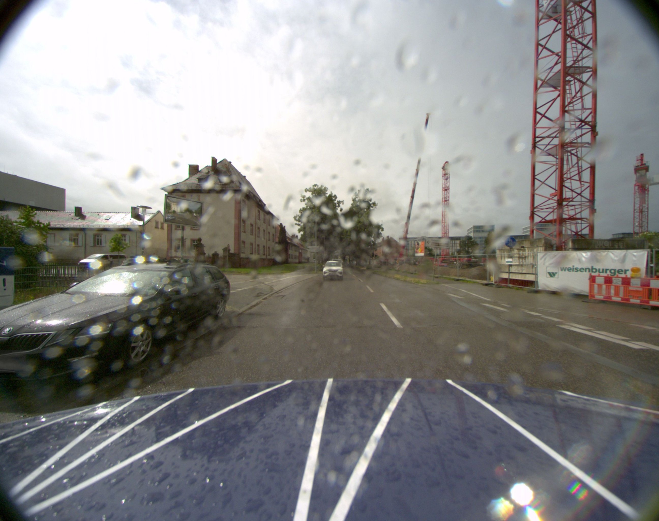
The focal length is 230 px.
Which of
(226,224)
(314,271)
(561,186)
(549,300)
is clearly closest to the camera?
(549,300)

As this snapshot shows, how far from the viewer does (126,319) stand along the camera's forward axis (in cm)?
337

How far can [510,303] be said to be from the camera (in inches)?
368

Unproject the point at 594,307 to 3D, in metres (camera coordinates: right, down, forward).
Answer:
(9.67, 1.64, 8.49)

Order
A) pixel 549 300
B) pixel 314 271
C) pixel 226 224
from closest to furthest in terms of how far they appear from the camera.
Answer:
pixel 549 300, pixel 314 271, pixel 226 224

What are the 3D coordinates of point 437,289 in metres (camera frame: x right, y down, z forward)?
(6.20, 1.55, 13.49)

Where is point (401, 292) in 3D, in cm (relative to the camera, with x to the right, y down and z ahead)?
(368, 152, 1210)

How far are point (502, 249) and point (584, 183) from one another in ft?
18.6

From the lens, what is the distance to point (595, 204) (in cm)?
1361

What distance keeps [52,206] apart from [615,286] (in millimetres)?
105993

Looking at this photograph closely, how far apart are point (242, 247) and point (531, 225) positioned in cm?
3398

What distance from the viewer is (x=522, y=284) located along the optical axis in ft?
52.4

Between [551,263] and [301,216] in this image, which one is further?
[301,216]

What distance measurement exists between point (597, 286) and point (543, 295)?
2.21 metres

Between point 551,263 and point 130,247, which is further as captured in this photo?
point 130,247

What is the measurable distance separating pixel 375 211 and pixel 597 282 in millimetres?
41371

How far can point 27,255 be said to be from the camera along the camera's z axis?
24.6ft

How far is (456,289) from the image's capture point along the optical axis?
1321 cm

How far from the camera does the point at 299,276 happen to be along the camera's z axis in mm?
22188

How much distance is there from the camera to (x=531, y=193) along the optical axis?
15537 millimetres

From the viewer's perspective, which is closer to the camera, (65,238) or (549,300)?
(549,300)

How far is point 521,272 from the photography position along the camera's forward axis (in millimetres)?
14427

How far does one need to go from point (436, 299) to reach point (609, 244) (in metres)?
10.4
